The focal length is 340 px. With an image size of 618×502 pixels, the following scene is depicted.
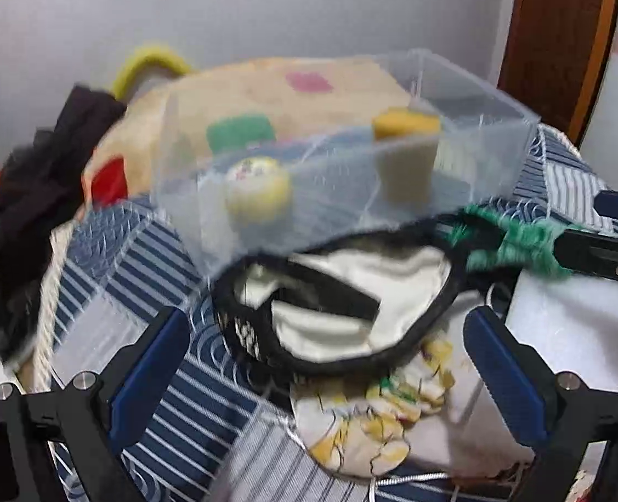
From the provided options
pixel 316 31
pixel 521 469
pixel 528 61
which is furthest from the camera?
pixel 528 61

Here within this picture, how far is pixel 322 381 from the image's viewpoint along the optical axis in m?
0.148

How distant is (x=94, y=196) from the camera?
46.3cm

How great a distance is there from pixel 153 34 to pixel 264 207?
1.377 metres

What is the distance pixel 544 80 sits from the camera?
150.1 centimetres

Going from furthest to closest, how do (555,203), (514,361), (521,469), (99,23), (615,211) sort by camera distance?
(99,23)
(555,203)
(615,211)
(521,469)
(514,361)

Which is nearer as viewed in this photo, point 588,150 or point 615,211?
point 615,211

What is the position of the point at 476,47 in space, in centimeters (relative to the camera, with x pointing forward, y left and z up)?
(170.7, -109.3, 131.0)

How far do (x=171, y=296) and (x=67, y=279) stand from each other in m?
0.105

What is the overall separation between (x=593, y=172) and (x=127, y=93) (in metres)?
1.547

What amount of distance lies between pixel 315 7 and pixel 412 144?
1.492 m

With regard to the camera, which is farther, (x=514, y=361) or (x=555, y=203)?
(x=555, y=203)

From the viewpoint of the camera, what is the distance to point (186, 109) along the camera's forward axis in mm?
269

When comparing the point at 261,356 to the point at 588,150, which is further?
the point at 588,150

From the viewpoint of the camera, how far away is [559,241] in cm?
12.6

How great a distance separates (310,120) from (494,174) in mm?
180

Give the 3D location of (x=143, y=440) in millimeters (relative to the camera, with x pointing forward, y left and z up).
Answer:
(150, 92, -108)

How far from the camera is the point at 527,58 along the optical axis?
1551mm

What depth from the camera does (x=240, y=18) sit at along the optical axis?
1.166 metres

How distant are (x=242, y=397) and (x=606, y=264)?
19.0 centimetres

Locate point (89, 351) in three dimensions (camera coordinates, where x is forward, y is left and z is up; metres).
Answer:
(0.184, 0.147, -0.071)

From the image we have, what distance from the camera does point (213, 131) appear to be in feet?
0.955

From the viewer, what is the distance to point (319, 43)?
138.6 centimetres
